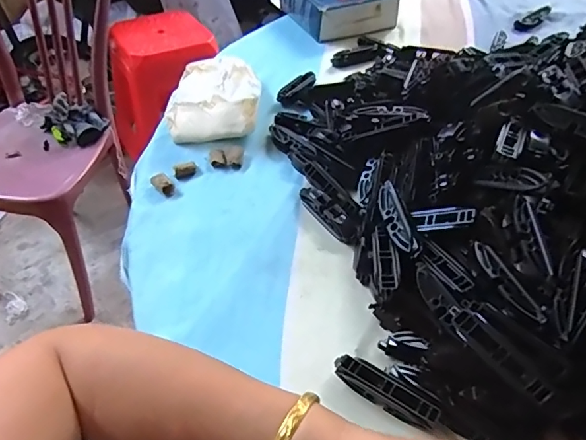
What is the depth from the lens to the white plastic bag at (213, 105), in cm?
58.4
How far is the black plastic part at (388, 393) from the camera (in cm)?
34.1
